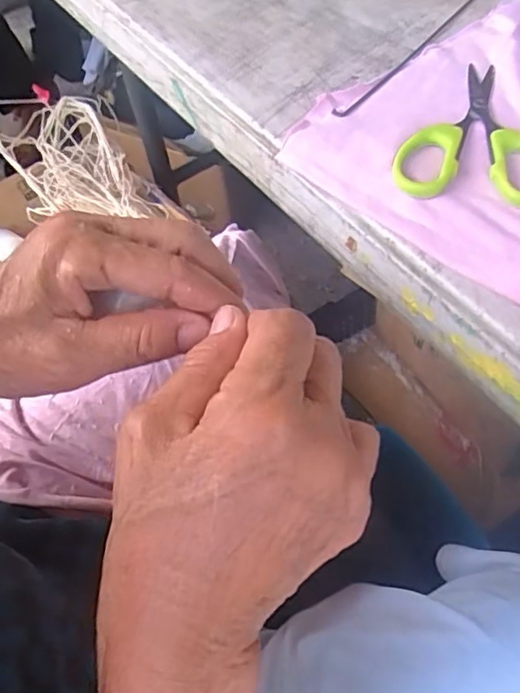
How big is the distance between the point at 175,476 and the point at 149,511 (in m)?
0.012

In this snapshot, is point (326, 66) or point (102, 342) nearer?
point (102, 342)

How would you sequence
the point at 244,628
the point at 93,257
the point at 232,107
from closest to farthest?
1. the point at 244,628
2. the point at 93,257
3. the point at 232,107

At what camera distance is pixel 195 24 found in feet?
1.303

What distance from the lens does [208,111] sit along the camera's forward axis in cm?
37.0

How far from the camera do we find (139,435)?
183mm

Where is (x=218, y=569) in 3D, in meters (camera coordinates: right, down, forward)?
(-0.012, 0.063, 0.166)

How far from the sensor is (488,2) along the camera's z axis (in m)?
0.368

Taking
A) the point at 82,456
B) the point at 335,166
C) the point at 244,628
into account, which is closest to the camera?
the point at 244,628

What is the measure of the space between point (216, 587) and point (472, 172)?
0.229 metres

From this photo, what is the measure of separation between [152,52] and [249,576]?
36.6cm

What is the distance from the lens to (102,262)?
21.3cm

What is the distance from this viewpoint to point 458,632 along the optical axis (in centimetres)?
30.7

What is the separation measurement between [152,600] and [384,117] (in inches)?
10.51

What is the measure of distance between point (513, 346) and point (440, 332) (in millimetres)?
40

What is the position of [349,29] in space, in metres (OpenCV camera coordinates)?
(0.059, -0.209, 0.374)

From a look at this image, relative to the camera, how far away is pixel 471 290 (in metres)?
0.259

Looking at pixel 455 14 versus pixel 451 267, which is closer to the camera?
pixel 451 267

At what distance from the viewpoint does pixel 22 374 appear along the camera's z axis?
8.56 inches

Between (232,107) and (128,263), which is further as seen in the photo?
(232,107)

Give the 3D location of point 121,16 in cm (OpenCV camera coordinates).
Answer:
(-10.2, -24.3, 42.3)

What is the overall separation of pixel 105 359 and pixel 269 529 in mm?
92

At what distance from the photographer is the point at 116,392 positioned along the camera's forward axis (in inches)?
15.34
